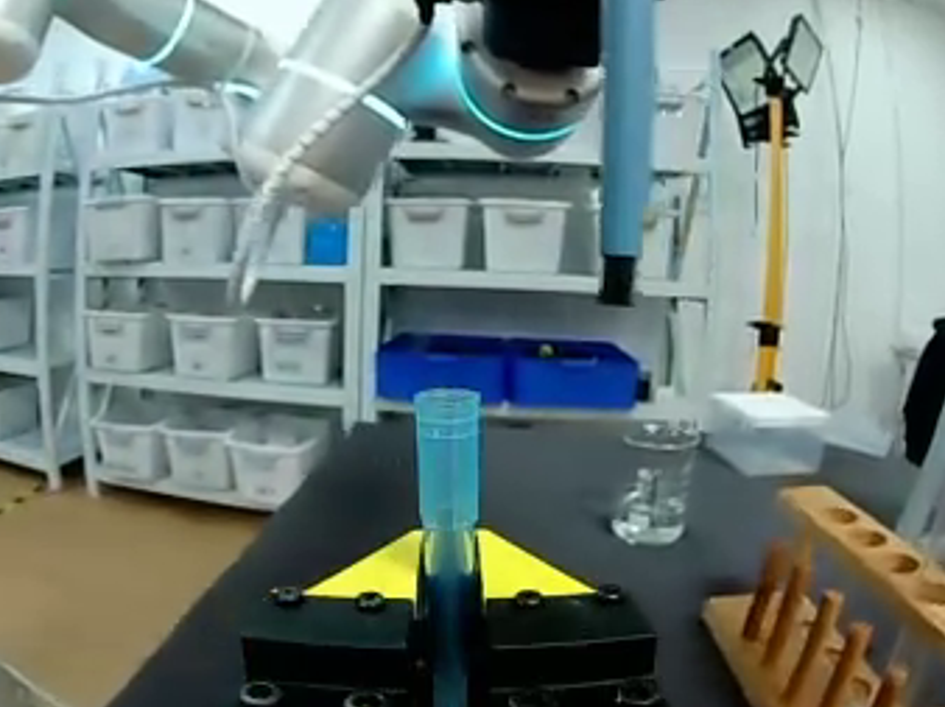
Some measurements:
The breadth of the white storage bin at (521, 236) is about two hundred fifty-four millimetres.
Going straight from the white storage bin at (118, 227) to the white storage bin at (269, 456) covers one thousand eight millimetres.
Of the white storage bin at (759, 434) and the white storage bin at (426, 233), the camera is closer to the white storage bin at (759, 434).
